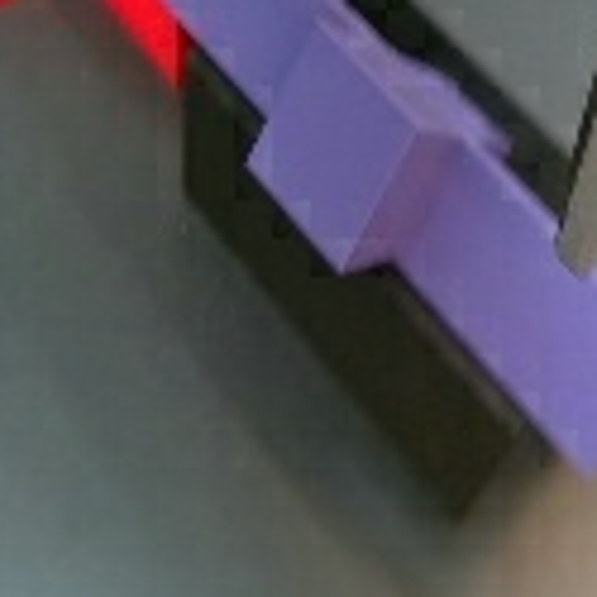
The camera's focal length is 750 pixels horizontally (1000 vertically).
(1) For this image, determine the depth of pixel (31, 446). Use centimetres.
Solution: 21.6
(2) What is the direct line distance between pixel (279, 265) and pixel (570, 408)? Use centimetres.
Solution: 9.3
(3) distance pixel (31, 446) and pixel (97, 69)
Use centimetres.
Solution: 10.8
(4) Need to know how much deeper pixel (7, 74) is than pixel (279, 265). Use centimetres.
Solution: 3.7
(5) In this image, is pixel (570, 408) over 40cm away from the camera? (yes/no)
Solution: no
(6) Which has the larger distance to the camera, pixel (556, 260) or pixel (317, 432)?
Solution: pixel (317, 432)
(7) depth from camera for pixel (97, 69)
Use centimetres.
Solution: 27.2
